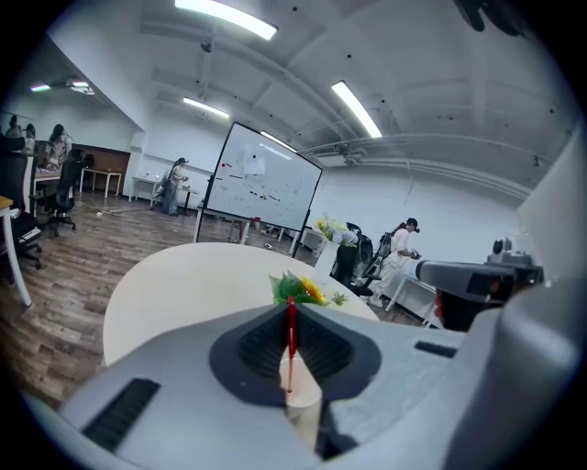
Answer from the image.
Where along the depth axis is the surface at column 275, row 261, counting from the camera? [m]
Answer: Approx. 0.827 m.
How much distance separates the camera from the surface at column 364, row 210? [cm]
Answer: Approx. 332.1 cm.
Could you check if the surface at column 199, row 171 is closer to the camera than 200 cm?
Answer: No.
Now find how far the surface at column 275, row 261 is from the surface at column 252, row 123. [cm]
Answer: Approx. 488.3 cm.
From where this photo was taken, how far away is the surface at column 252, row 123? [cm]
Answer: Approx. 367.9 cm.
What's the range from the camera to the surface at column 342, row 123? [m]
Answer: Approx. 2.714 m.
